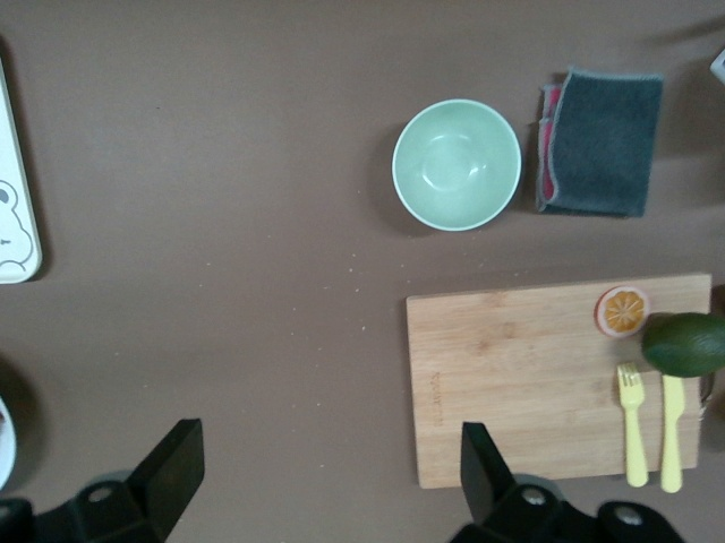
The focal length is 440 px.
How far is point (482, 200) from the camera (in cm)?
43.3
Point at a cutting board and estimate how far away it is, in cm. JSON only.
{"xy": [517, 361], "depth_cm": 48.8}
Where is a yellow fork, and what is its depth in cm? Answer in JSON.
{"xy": [628, 376], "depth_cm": 48.4}
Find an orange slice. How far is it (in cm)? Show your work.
Location: (623, 306)
Edge pixels: (595, 312), (648, 312)
Size in pixels = 648 - 595 = 53 px
Real size: about 5.8 cm
Distance from the camera = focal length * real size / size in pixels = 440 * 5.8 / 53 = 48.2 cm
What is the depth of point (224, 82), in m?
0.445
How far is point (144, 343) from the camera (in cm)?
50.6
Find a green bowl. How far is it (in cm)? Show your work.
Location: (457, 157)
Edge pixels: (456, 100), (456, 230)
Size in pixels = 230 - 100 = 130 px
Real size: about 12.0 cm
Distance from the camera = focal length * real size / size in pixels = 440 * 12.0 / 130 = 40.6 cm
